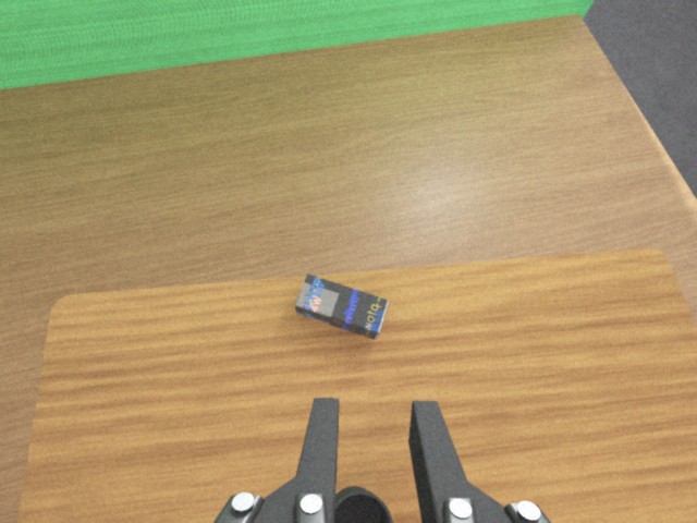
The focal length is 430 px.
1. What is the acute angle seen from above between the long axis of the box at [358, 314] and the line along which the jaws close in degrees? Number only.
16
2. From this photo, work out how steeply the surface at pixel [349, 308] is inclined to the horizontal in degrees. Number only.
0
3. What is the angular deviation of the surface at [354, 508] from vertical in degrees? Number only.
90
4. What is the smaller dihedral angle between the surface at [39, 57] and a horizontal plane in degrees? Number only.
90
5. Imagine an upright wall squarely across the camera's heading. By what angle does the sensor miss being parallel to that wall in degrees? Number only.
67
